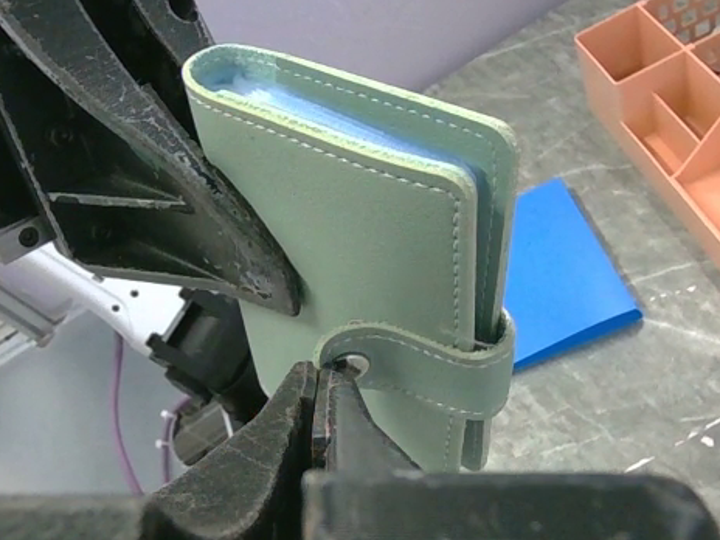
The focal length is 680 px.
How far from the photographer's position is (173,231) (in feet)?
0.589

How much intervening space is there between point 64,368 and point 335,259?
74.8cm

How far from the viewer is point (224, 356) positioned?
54.6 cm

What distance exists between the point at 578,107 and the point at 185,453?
0.528 metres

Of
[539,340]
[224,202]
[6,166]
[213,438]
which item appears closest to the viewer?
[224,202]

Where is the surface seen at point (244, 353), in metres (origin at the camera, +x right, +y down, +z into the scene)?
(-0.097, 0.070, 0.561)

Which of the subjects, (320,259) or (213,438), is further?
(213,438)

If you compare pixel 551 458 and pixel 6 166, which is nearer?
pixel 6 166

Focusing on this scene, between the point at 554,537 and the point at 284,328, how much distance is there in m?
0.151

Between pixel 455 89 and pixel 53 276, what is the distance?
0.500 m

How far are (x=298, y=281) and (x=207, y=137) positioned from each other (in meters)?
0.039

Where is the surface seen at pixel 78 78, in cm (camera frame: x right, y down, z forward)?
(-6.5, -4.4, 15.5)

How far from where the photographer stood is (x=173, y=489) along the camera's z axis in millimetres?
80

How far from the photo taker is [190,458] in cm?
64.0

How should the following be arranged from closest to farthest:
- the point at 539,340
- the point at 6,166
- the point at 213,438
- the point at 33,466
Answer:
1. the point at 6,166
2. the point at 539,340
3. the point at 213,438
4. the point at 33,466

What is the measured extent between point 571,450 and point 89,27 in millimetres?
462

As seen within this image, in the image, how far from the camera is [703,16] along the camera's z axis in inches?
25.33

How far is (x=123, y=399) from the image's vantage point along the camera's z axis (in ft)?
2.387

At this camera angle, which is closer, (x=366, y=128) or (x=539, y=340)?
(x=366, y=128)

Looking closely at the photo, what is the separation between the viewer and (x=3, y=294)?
2.594 ft

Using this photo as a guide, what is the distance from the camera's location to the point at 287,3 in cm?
71.8

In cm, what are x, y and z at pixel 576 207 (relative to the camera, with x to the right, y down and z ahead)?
(19.5, -5.6, 61.4)

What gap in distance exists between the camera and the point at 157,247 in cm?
18.9
